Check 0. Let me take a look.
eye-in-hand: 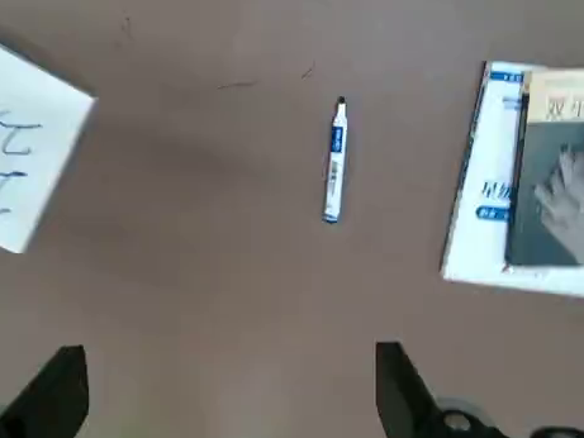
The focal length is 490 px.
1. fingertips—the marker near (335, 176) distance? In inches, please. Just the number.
15.0
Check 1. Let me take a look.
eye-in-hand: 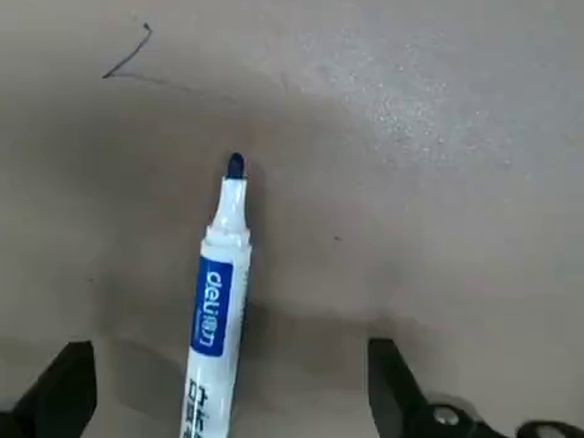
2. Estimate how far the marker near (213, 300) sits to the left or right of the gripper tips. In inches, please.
left: 0.2
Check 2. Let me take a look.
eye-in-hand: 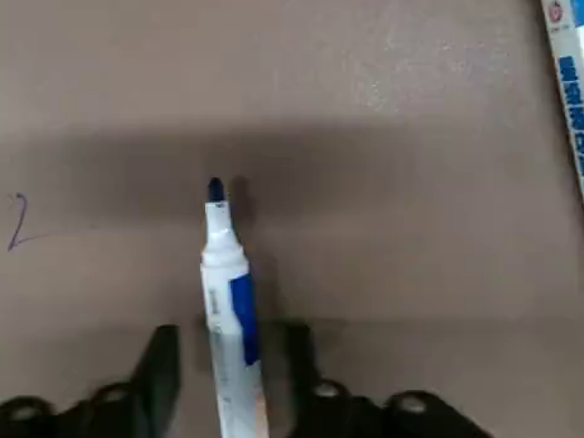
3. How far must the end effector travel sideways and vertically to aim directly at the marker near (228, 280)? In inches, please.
left: 0.0, up: 1.0
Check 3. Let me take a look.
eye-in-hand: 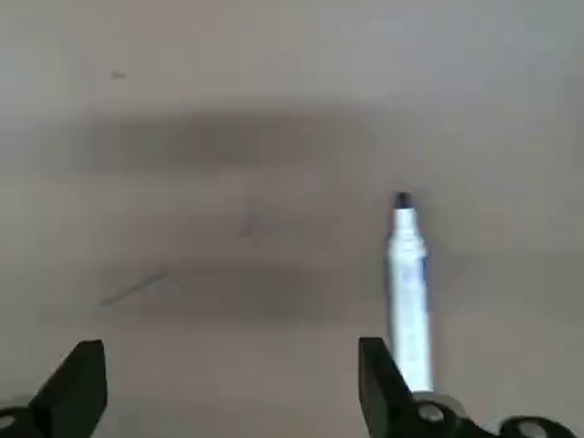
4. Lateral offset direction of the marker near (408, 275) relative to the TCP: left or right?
right
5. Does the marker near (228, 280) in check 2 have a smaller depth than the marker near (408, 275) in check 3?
Yes
